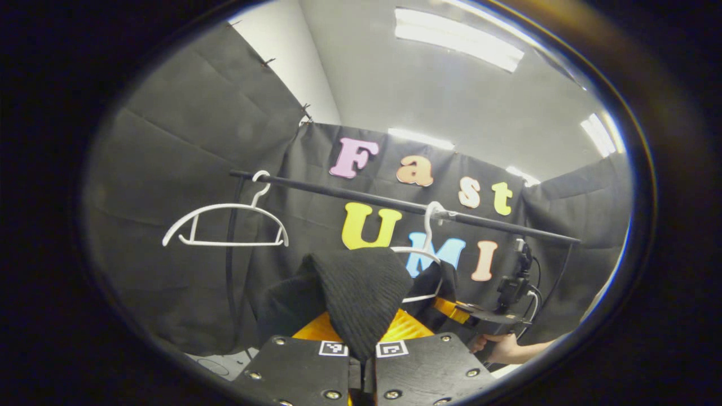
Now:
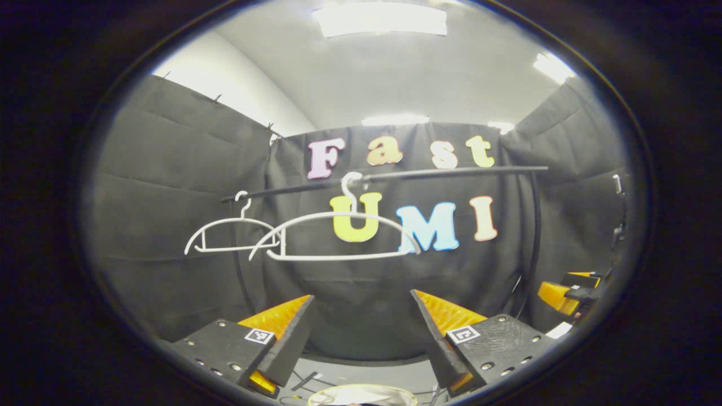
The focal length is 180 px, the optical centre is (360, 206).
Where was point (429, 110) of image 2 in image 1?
[459, 140]
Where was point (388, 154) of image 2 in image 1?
[419, 175]
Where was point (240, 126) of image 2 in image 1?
[279, 97]
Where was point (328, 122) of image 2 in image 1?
[357, 119]
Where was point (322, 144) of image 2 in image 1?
[355, 143]
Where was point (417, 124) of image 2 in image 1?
[453, 154]
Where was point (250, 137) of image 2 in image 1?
[283, 112]
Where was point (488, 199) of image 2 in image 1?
[494, 245]
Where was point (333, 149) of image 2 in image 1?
[365, 151]
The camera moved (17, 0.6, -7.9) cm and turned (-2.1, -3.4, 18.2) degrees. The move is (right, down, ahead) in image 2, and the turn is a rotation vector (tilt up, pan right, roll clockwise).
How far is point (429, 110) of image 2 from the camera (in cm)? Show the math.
In image 1: (459, 140)
Lens distortion: too large to triangulate
Depth by eye: about 276.3 cm
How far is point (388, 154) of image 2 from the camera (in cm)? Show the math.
In image 1: (419, 175)
Lens distortion: too large to triangulate
Depth by eye: about 122.1 cm
